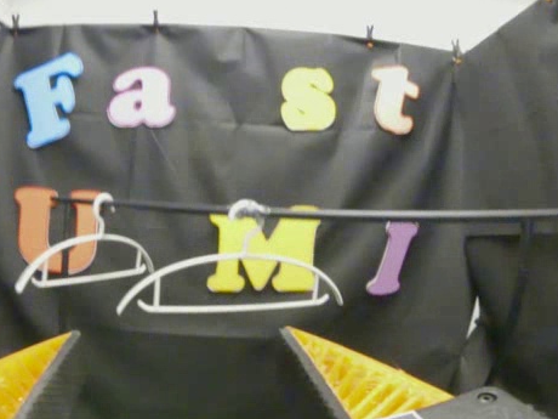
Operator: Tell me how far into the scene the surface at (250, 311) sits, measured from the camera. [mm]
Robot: 1090 mm
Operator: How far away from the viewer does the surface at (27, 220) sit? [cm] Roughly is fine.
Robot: 102 cm
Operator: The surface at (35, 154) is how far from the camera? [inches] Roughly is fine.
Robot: 42 in
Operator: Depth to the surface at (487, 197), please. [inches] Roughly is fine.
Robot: 43 in
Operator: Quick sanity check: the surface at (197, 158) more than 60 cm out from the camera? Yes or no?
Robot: yes
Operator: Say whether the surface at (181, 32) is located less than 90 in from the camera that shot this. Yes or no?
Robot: yes
